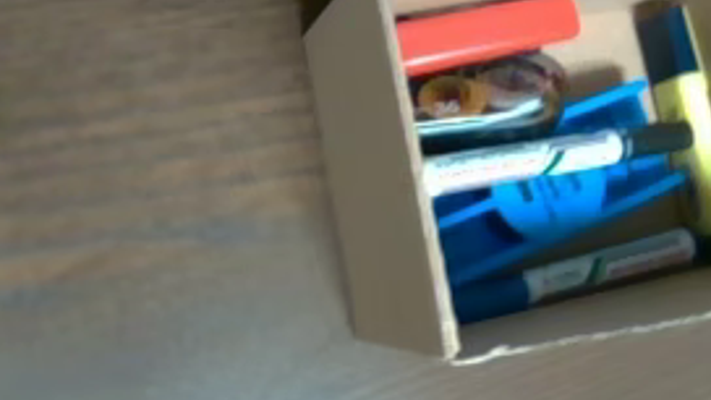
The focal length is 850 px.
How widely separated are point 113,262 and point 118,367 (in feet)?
0.136

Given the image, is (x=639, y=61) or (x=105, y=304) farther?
(x=639, y=61)

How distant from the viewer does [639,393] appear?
401 mm

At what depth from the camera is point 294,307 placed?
1.176 ft

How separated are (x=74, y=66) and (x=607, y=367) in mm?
272

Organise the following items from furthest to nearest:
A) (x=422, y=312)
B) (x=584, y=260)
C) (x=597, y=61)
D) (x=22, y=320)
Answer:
(x=597, y=61) > (x=584, y=260) > (x=22, y=320) > (x=422, y=312)

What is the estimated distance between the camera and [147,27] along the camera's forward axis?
1.154 ft

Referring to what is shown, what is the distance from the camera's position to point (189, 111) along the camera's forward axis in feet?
1.160

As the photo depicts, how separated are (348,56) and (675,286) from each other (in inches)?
6.69

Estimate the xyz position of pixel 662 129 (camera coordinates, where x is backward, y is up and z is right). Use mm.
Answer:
(-372, 31, 133)

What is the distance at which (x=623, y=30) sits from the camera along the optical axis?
418 millimetres

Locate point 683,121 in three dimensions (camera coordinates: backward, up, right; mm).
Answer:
(-378, 35, 144)

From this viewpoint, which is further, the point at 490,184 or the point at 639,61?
the point at 639,61

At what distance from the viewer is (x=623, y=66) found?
41.6cm

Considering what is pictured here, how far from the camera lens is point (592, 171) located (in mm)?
372

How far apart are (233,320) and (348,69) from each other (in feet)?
0.374

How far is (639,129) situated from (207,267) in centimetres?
19.2

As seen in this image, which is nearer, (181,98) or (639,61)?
(181,98)

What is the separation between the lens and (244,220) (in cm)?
35.6

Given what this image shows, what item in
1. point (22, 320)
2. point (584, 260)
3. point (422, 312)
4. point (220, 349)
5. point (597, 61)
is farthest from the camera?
point (597, 61)

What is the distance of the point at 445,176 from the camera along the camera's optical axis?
340 mm

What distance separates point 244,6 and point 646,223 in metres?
0.212

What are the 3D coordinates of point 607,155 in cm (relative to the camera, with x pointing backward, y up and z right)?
(-36.1, 1.9, 10.5)
